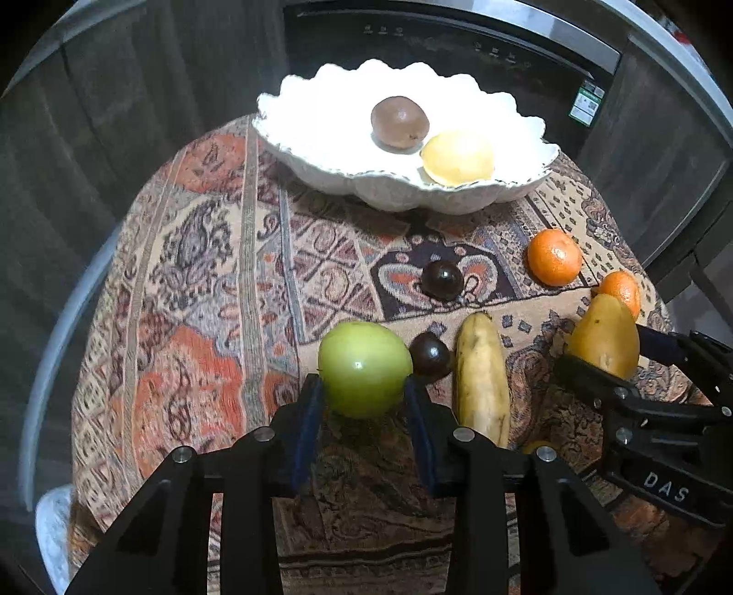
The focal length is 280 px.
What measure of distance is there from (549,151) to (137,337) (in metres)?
0.378

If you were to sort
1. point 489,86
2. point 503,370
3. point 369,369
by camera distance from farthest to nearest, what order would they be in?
1. point 489,86
2. point 503,370
3. point 369,369

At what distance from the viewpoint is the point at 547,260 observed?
0.562 ft

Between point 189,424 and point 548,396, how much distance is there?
23.0 centimetres

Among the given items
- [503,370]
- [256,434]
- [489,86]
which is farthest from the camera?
[489,86]

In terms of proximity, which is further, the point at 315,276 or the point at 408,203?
the point at 315,276

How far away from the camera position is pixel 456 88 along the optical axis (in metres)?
0.259

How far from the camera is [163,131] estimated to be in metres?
0.289

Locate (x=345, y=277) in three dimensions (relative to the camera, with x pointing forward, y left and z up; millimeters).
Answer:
(191, 11, 23)

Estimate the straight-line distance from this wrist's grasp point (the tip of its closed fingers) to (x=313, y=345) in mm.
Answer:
49

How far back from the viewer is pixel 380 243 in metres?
0.205

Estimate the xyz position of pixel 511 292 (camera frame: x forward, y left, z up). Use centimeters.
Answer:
(18.8, -11.0, 1.4)

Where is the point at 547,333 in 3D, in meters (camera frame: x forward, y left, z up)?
(0.172, -0.134, -0.016)

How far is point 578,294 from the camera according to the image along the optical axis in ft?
0.611

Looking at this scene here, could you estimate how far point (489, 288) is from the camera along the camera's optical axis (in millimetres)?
190

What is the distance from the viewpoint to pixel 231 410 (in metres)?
0.146

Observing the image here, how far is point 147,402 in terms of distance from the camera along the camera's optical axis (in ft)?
0.468

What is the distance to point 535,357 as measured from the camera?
165 mm

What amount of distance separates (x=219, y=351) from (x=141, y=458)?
9.9 centimetres

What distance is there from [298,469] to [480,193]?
0.555ft

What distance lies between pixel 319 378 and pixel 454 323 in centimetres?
10.2

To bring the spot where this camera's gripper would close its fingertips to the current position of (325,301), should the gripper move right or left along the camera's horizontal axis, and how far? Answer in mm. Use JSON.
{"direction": "left", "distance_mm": 23}

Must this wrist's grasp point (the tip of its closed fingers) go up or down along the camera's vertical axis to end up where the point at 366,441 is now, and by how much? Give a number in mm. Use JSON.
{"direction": "down", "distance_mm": 36}

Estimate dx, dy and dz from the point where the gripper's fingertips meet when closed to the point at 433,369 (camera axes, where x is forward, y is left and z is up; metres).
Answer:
(0.016, -0.039, 0.003)

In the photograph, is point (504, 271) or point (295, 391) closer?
point (295, 391)

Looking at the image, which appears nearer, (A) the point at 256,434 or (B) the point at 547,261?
(A) the point at 256,434

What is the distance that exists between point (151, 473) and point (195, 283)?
0.464 ft
